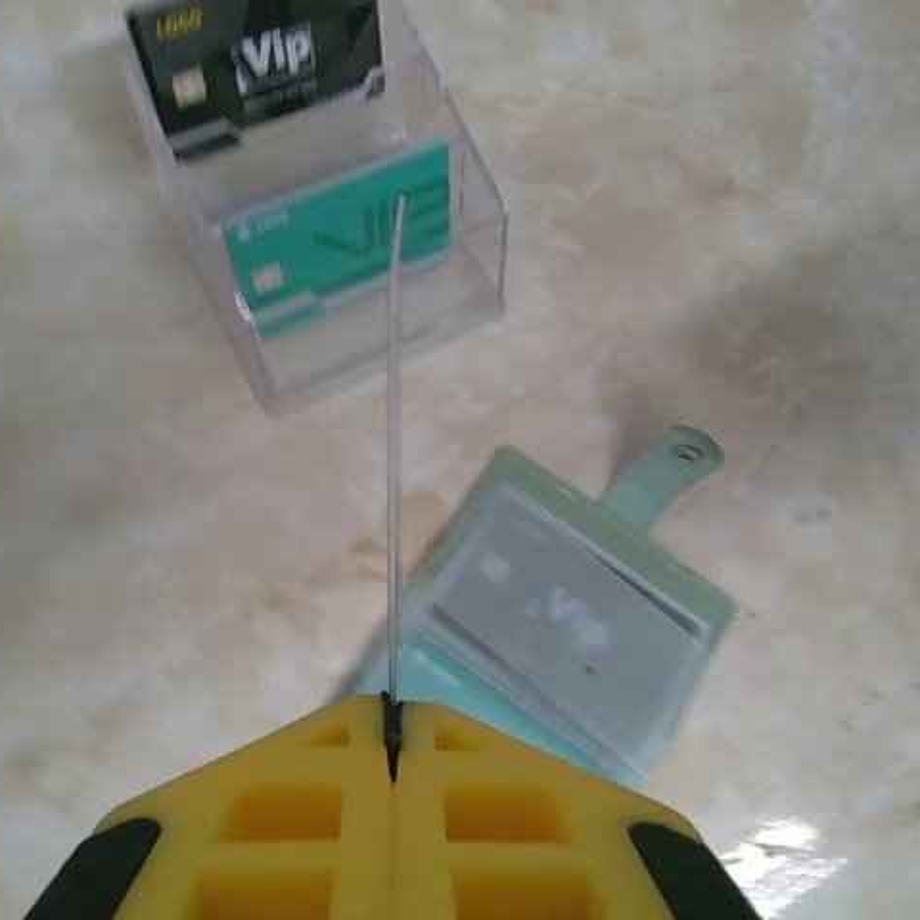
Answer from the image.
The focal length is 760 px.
If you read the image row by row starting at the bottom edge, which of the teal card at (x=315, y=244) or the black VIP card at (x=230, y=66) comes up first? -> The teal card.
Which way, left or right, is the wrong direction to pan the camera to centre the teal card at (x=315, y=244)? -> Right.
